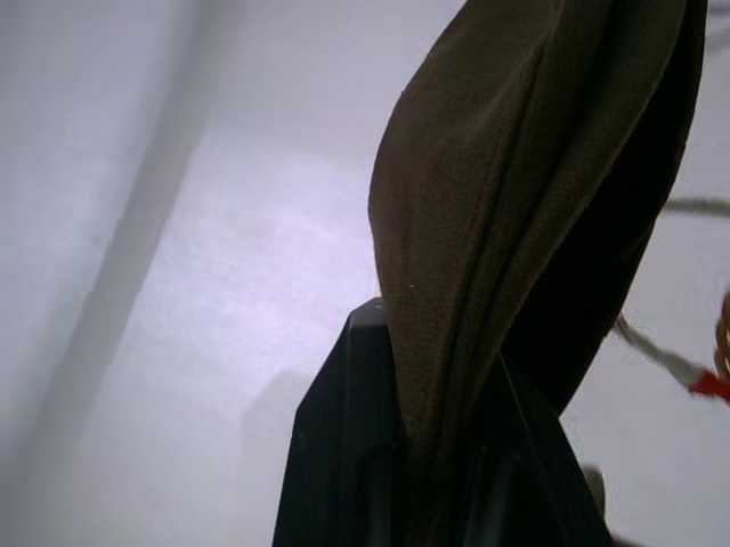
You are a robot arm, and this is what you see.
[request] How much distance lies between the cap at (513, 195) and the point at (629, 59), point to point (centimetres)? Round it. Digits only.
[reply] 3
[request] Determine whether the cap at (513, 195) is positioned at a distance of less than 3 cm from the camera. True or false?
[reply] False.
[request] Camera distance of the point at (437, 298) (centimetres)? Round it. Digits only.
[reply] 6
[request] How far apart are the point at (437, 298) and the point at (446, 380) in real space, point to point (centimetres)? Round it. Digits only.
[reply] 1
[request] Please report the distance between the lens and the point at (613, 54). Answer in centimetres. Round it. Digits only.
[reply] 7
